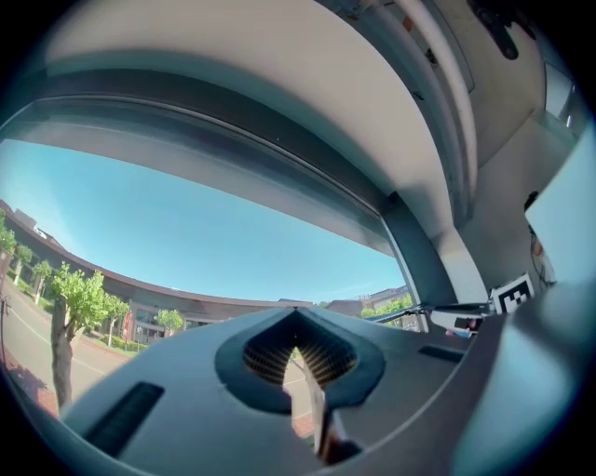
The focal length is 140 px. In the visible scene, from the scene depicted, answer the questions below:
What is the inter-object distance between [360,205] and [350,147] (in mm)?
239

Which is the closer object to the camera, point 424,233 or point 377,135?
point 377,135

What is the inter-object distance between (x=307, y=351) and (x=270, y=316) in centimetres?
4.0

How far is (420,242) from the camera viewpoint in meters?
0.433

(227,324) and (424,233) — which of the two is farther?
(424,233)

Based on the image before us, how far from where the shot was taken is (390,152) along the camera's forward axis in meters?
0.393

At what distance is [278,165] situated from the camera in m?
0.378

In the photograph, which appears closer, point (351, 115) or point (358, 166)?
point (351, 115)

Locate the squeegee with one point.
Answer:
(438,311)

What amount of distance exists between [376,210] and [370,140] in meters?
0.304

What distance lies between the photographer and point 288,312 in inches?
3.61

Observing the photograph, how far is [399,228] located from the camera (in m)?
0.510

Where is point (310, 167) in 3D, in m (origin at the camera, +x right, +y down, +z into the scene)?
(0.041, -0.214, 0.394)

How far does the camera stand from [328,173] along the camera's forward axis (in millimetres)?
415

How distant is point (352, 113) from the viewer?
300mm

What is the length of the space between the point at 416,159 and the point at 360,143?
0.872 ft

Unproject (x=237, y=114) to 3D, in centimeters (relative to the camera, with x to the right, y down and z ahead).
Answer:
(-14.7, -30.3, 25.9)

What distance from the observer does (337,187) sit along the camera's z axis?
46.0 centimetres
